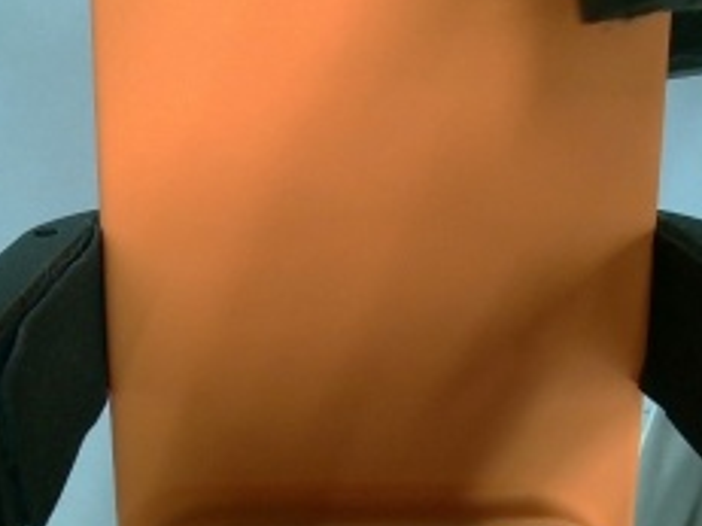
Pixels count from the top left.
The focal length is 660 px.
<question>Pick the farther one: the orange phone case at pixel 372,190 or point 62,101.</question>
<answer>point 62,101</answer>
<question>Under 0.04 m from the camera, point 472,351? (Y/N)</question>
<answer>N</answer>
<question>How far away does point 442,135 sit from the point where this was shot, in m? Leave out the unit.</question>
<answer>0.079</answer>
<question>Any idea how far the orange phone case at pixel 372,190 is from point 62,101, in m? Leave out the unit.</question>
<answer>0.101</answer>
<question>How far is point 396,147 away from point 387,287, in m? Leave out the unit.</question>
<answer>0.017</answer>
